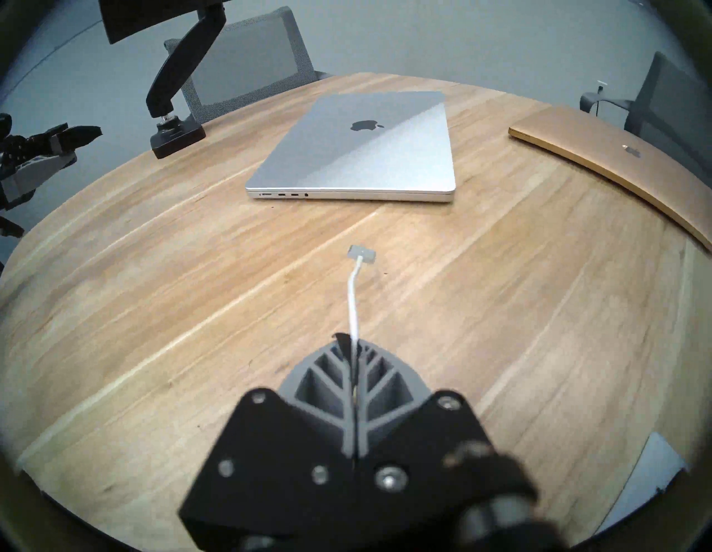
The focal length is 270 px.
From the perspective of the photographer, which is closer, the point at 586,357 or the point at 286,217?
the point at 586,357

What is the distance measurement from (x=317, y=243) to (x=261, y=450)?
0.639 feet

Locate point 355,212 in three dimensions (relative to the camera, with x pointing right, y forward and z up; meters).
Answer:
(0.003, 0.263, 0.057)

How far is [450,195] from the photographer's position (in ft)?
0.804

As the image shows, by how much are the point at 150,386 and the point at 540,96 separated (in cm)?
250.3

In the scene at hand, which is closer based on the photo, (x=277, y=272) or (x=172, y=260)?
(x=277, y=272)

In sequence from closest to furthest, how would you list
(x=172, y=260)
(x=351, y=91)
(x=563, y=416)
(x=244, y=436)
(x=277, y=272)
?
1. (x=244, y=436)
2. (x=563, y=416)
3. (x=277, y=272)
4. (x=172, y=260)
5. (x=351, y=91)

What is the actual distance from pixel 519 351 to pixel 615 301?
96 millimetres

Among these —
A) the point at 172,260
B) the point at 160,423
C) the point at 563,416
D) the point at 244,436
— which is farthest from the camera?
the point at 172,260

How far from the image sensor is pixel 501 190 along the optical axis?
0.261 meters

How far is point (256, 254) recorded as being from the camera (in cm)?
23.9

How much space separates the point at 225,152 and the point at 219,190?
12.1 cm

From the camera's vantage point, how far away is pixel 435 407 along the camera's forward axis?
7.2cm

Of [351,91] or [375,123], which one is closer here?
[375,123]

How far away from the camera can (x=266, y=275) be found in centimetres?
22.2

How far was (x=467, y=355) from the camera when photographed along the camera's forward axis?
16.1 cm

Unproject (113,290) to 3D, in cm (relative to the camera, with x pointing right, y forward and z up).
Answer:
(-23.5, 23.4, -1.9)

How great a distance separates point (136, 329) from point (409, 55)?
2.822 m

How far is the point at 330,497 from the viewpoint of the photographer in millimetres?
47

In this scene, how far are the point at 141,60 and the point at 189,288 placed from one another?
1.650m

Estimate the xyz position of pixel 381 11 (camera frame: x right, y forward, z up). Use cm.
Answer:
(22.1, 174.5, 196.7)

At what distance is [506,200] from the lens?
251mm

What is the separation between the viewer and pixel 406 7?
1814mm
